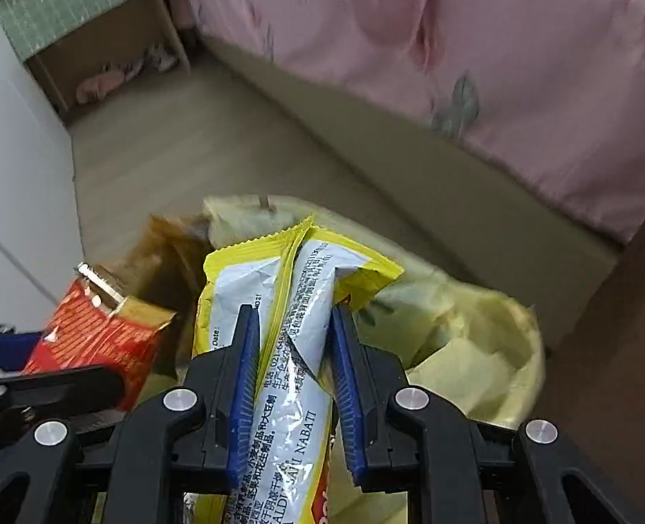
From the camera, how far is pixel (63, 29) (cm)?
114.2 cm.
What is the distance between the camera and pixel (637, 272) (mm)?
169 mm.
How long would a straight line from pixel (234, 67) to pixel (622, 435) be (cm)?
146.8 cm.
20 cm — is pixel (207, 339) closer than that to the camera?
Yes.
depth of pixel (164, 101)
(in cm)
143.2 cm.
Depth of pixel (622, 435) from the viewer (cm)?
12.3 cm.
